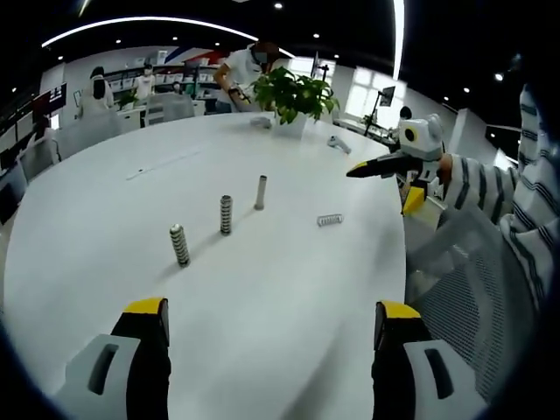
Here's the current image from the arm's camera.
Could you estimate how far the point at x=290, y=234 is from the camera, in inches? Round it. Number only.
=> 11
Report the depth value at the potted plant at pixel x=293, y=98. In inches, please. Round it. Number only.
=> 26
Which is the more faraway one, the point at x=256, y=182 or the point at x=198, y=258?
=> point at x=256, y=182
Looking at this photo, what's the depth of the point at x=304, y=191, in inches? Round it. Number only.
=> 15
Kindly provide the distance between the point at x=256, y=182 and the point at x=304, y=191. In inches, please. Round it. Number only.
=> 4
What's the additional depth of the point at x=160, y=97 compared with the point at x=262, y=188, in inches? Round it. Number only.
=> 61
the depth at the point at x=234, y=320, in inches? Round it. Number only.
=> 6
